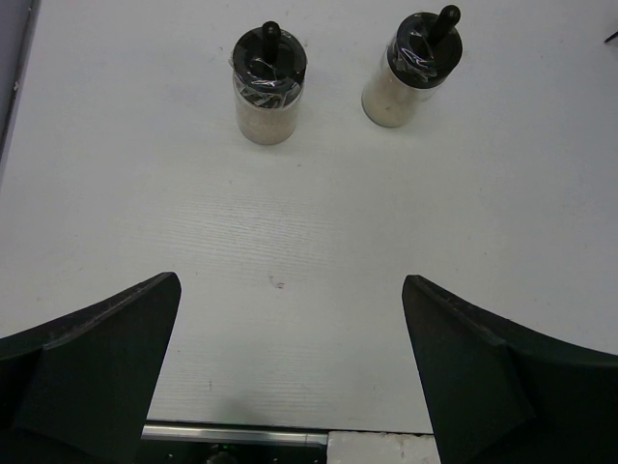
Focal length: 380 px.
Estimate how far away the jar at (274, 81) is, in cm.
31.4
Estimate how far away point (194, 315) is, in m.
0.37
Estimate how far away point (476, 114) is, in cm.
44.1
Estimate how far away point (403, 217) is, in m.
0.41
